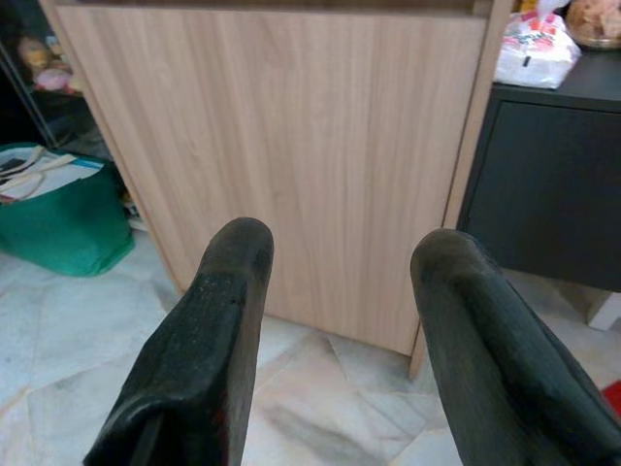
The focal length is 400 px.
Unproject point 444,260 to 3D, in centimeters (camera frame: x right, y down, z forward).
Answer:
(2.9, 0.6, 8.6)

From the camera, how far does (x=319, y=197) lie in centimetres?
59.1

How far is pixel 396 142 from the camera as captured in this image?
1.584 feet

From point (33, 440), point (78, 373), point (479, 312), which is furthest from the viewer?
point (78, 373)

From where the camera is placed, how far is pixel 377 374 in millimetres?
870

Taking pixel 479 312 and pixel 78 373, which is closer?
pixel 479 312

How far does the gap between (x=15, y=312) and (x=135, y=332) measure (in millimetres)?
357

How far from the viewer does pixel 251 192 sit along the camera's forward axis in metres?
0.638

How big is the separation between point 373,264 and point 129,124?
455 mm

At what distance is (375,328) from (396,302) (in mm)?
103

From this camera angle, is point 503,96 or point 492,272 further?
point 503,96

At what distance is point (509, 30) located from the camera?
1.832 ft

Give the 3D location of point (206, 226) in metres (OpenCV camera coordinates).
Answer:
(-0.201, -0.016, 0.747)

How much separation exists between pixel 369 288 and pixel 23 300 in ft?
3.154

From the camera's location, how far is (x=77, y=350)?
0.942 m

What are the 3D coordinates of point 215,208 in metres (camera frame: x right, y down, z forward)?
(-0.172, -0.047, 0.700)

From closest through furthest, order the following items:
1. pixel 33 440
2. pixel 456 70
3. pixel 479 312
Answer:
1. pixel 479 312
2. pixel 456 70
3. pixel 33 440

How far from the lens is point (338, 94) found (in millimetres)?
467

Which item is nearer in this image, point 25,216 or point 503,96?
point 503,96

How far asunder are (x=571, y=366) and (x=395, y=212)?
0.506 meters

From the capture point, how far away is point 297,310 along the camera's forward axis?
83.2 centimetres

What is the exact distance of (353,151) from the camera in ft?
1.689

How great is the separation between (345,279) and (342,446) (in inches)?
13.22
